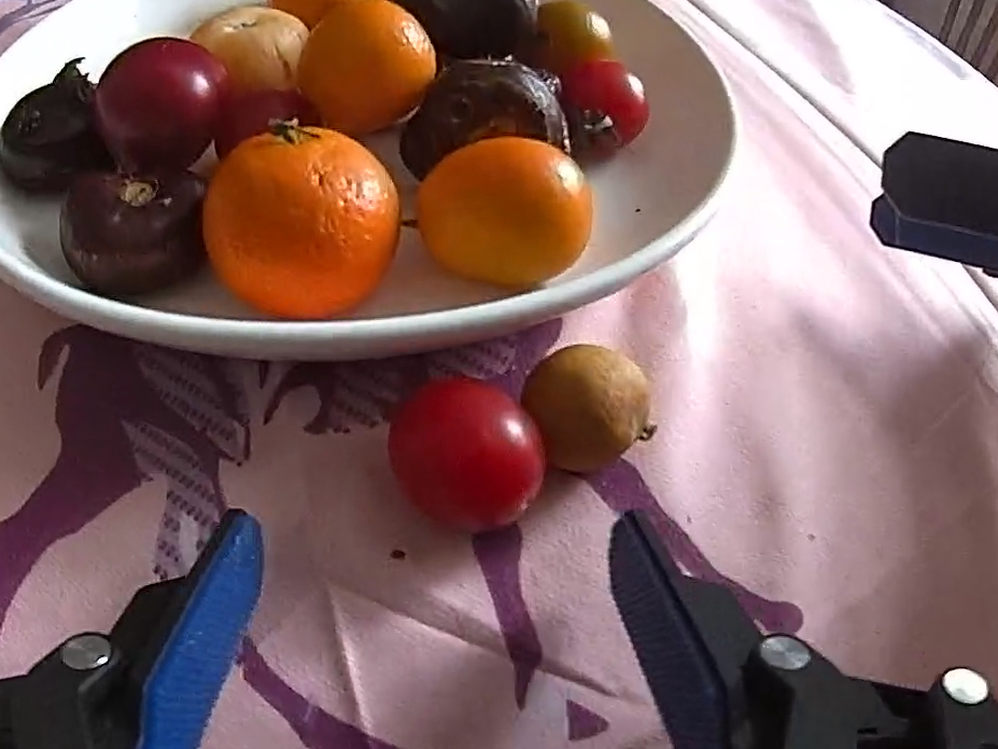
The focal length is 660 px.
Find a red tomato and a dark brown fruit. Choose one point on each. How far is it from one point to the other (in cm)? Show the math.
Red tomato: pixel (464, 453), depth ≈ 12.0 cm
Dark brown fruit: pixel (471, 102), depth ≈ 15.8 cm
Gap across the image ≈ 8.2 cm
Depth gap = 15.8 − 12.0 = 3.8 cm
Total distance = √(gap across the image² + depth gap²) = √(8.2² + 3.8²) = 9.0 cm
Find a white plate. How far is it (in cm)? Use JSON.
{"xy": [656, 194], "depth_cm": 18.3}
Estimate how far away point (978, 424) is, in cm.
15.1
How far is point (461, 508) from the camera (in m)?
0.12
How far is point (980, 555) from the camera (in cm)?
12.5
